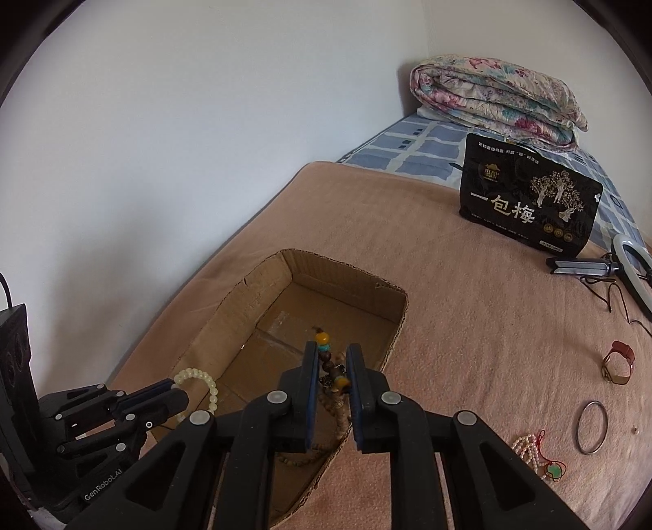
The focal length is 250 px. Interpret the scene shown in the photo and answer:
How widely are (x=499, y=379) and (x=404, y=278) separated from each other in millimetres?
176

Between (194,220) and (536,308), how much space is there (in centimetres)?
53.6

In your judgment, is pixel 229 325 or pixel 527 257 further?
pixel 527 257

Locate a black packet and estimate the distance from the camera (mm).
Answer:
(529, 200), 269 mm

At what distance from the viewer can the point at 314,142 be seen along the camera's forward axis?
0.531 m

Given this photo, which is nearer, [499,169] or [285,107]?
[499,169]

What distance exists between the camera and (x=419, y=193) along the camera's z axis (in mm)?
429

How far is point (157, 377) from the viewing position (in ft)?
0.907

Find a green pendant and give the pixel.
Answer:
(555, 471)

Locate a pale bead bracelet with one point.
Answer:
(203, 376)

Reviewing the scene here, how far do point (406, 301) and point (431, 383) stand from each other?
0.306 ft

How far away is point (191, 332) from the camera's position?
31.6cm

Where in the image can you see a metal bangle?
(590, 426)

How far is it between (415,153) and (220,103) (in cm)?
50.5

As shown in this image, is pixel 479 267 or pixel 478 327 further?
pixel 479 267

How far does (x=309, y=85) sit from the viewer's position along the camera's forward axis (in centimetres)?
43.5

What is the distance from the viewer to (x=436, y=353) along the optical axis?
0.810 feet

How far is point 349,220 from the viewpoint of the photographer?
16.13 inches

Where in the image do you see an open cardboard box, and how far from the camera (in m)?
[228, 318], 0.267 m

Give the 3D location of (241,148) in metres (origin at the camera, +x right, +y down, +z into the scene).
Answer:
(-0.156, -0.243, 0.387)

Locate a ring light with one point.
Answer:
(631,261)

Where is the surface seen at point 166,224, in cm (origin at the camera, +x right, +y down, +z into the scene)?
(-25.4, -9.3, 33.0)

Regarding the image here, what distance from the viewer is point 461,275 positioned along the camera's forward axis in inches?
11.99
